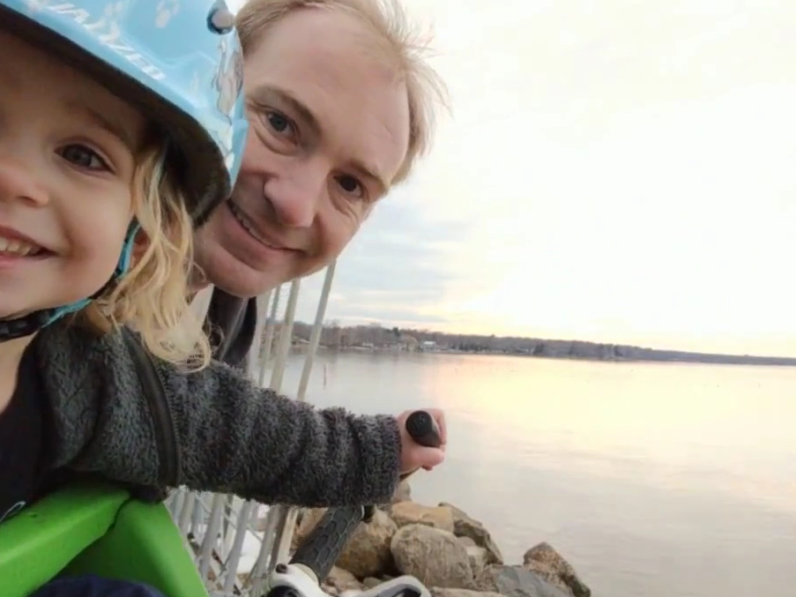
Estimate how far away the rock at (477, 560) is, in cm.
633.2
